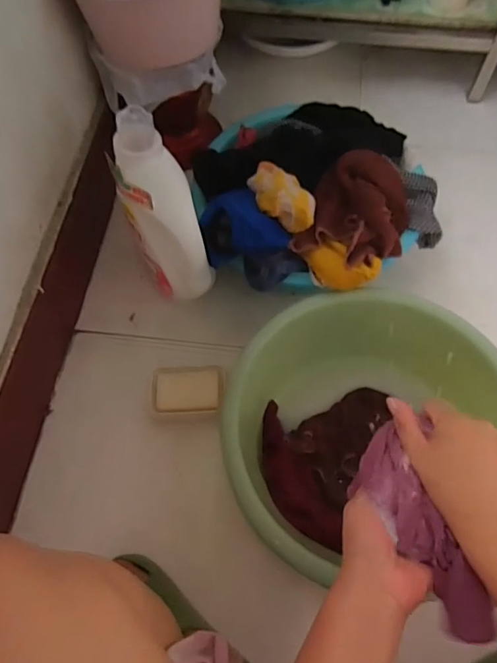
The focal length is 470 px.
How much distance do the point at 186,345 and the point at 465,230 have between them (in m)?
0.565

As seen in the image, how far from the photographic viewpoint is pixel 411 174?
731 millimetres

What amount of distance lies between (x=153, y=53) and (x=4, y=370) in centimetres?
52.3

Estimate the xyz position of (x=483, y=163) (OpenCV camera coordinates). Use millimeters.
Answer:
(474, -338, 951)

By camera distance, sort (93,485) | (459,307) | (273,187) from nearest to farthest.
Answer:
(273,187), (93,485), (459,307)

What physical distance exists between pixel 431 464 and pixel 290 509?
0.275m

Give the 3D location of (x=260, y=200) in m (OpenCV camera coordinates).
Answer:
(0.017, -0.182, 0.656)

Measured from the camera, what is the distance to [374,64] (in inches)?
41.39

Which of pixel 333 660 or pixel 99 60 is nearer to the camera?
pixel 333 660

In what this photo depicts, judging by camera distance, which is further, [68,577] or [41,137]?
[41,137]

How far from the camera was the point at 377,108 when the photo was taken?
3.297 ft

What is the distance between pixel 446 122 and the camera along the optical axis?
0.988 meters

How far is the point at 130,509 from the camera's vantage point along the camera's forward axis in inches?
26.92

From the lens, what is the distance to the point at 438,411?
409 mm

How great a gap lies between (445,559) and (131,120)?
1.844ft

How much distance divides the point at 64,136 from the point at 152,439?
1.626 feet

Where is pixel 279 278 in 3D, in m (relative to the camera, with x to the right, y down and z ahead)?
(0.045, -0.075, 0.670)

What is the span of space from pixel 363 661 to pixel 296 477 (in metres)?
0.309

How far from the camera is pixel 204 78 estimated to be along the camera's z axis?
2.610ft

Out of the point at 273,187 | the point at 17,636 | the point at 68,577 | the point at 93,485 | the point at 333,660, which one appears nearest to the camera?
the point at 17,636

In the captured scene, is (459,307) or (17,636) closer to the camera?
(17,636)

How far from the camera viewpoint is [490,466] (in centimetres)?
37.7

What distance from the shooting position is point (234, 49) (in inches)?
38.85
